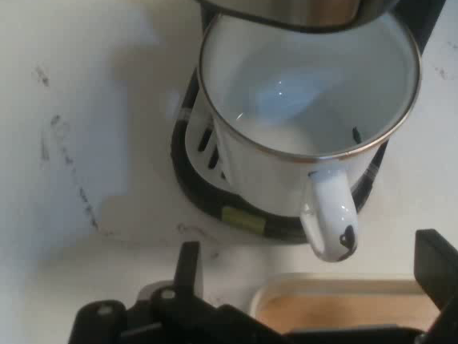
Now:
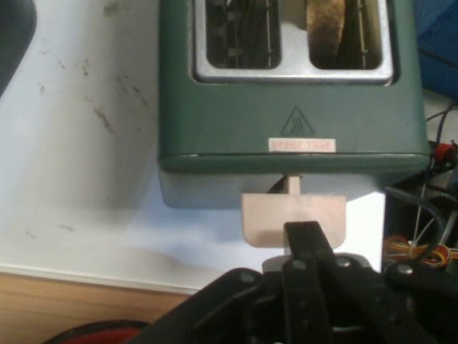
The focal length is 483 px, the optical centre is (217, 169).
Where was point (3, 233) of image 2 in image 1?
out of view
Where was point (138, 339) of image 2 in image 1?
on the gripper
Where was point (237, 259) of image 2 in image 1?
out of view
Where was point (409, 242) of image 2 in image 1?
out of view
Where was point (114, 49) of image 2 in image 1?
out of view
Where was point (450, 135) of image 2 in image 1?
out of view
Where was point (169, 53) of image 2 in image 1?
out of view
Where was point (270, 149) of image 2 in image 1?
out of view
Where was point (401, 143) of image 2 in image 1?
out of view
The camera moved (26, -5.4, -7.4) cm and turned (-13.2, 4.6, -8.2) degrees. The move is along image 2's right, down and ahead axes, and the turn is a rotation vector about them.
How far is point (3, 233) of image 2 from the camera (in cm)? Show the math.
Match in image 1: out of view, so can't triangulate
Depth ≈ 34.9 cm
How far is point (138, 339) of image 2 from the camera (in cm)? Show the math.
Match in image 1: it moves with the camera, so can't triangulate
Depth ≈ 11.0 cm
